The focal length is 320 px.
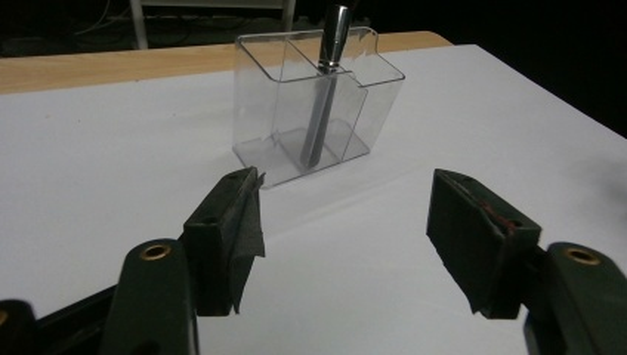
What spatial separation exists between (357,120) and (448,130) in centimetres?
17.4

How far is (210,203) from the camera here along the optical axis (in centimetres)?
8.0

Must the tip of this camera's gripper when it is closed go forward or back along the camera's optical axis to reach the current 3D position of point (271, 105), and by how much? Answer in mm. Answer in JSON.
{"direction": "forward", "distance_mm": 92}

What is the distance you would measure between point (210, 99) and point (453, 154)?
267 mm

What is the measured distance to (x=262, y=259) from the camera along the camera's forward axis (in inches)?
8.65

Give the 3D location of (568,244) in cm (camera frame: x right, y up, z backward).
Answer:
(5.4, -1.4, -6.7)

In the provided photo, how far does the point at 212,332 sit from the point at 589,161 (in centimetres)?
47.8

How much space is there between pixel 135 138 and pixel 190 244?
0.786 feet

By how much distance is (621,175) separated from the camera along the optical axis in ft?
1.300

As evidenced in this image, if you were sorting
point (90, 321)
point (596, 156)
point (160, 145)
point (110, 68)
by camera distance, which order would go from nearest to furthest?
point (90, 321) < point (160, 145) < point (110, 68) < point (596, 156)

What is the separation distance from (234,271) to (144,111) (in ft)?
0.888

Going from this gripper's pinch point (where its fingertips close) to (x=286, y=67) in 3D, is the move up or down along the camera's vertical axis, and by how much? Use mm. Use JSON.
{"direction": "up", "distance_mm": 91}

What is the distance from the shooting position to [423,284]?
0.769 feet

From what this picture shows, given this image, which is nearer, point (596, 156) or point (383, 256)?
point (383, 256)

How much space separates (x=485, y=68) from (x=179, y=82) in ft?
1.588

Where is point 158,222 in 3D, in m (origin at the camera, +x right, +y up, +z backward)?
(-0.106, -0.032, -0.221)

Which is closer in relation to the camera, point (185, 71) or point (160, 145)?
point (160, 145)

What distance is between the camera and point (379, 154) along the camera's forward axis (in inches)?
12.81

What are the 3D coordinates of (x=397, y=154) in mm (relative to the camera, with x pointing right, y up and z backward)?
(88, 23, -331)

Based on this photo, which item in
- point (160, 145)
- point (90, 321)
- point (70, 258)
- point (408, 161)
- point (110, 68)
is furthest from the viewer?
point (110, 68)

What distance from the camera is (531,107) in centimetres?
47.5

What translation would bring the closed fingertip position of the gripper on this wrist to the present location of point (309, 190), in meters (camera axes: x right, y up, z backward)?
(-0.013, -0.004, -0.161)

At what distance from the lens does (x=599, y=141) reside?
44.5cm

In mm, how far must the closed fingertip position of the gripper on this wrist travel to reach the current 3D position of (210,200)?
48

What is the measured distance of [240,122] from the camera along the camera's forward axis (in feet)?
0.833

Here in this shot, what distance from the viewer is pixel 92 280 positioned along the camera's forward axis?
0.609 feet

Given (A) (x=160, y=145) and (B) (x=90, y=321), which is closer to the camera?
(B) (x=90, y=321)
